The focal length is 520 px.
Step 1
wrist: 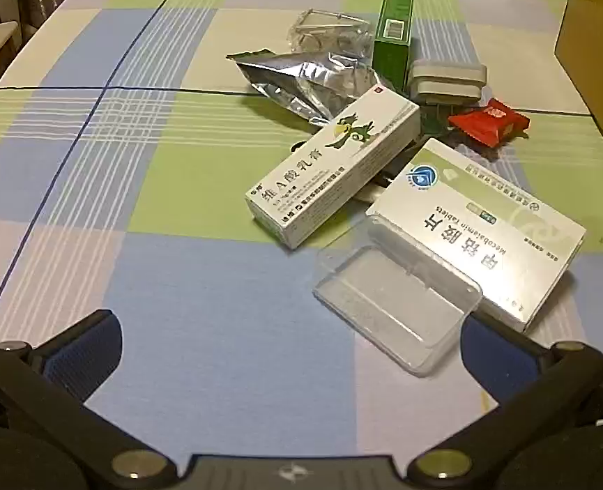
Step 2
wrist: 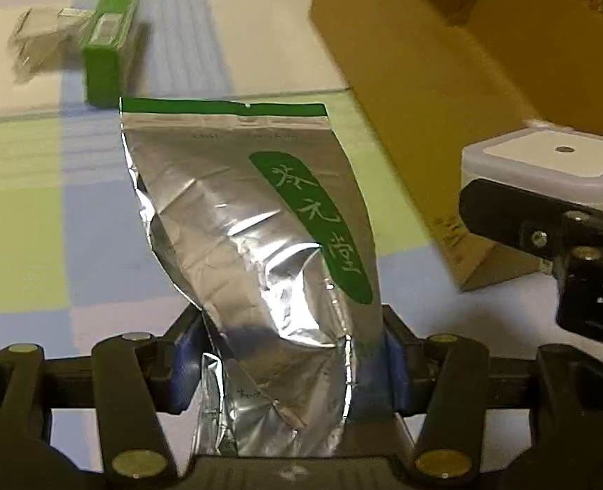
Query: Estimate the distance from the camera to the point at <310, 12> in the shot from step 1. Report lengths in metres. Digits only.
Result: 0.482
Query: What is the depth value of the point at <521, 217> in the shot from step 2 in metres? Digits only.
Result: 0.158
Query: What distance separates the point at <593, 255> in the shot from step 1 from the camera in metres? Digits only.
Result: 0.324
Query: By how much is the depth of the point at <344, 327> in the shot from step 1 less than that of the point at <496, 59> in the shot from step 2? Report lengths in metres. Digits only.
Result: 0.246
